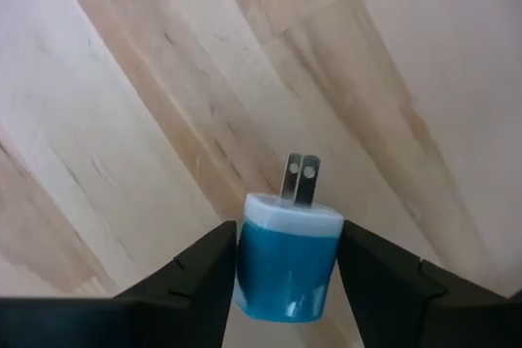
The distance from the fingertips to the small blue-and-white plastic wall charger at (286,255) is 2 centimeters.
